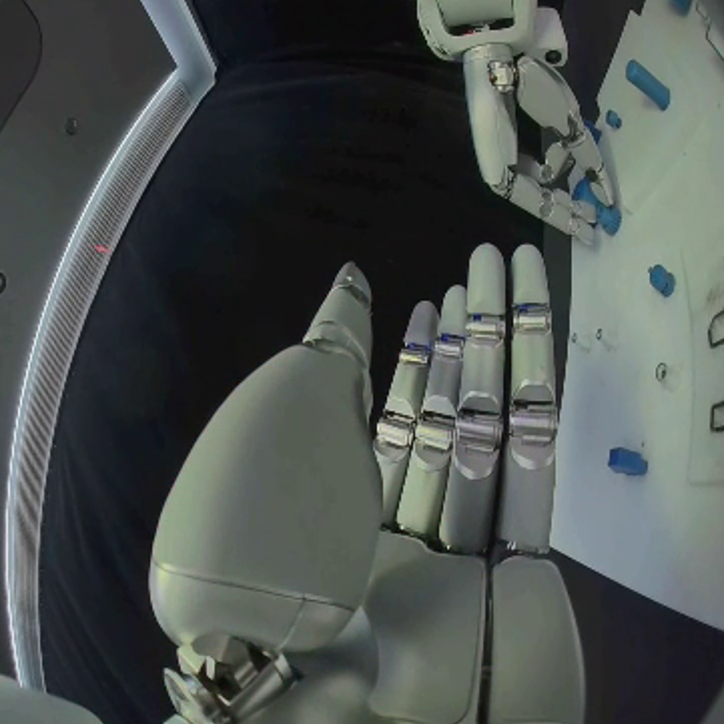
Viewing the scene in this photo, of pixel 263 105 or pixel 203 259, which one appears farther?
pixel 263 105

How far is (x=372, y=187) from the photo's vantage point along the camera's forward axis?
74.6cm

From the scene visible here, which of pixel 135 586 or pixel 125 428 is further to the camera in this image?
pixel 125 428

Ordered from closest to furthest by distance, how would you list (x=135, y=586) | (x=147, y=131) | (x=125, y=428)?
(x=135, y=586) → (x=125, y=428) → (x=147, y=131)

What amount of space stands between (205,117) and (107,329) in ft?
3.191

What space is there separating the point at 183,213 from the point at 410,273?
859 millimetres

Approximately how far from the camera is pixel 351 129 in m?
0.829

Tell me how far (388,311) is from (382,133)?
553 mm

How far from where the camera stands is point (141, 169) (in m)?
0.872

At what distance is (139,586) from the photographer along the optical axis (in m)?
0.493

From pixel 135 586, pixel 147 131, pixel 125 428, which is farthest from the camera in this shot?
pixel 147 131

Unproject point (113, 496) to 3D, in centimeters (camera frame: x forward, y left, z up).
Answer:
(56.8, 75.6, -33.0)

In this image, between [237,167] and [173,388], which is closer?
[173,388]

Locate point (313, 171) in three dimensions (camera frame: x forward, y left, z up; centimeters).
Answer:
(79.3, 14.9, 49.8)

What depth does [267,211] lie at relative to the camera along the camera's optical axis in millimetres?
771

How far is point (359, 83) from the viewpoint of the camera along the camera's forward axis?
911mm

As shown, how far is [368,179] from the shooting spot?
2.482ft

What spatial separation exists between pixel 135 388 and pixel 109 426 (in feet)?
0.514

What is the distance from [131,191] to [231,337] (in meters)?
0.907

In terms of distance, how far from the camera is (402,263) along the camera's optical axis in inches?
26.43

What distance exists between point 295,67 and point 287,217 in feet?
2.934

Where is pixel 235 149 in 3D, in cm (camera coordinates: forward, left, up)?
(89.5, 49.6, 69.5)

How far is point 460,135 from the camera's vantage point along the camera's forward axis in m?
0.767
